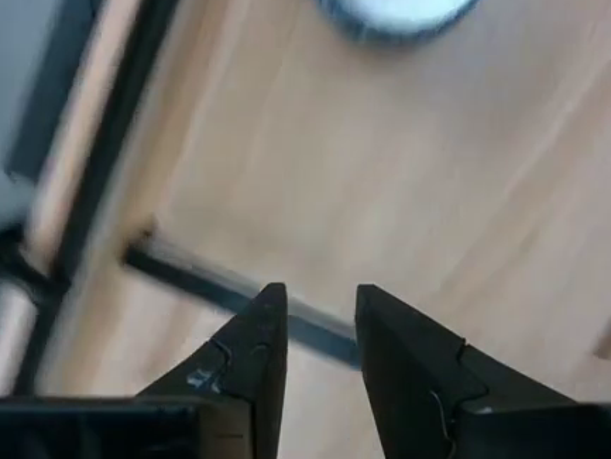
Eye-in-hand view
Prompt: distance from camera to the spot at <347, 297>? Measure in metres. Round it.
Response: It's about 0.19 m away.

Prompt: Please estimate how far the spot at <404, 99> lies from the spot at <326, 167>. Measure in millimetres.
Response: I'd say 40 mm.

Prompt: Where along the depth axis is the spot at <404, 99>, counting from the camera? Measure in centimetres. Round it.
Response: 18 cm or so.

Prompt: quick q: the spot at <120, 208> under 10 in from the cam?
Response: No.

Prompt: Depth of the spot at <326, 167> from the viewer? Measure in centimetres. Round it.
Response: Close to 18 cm.

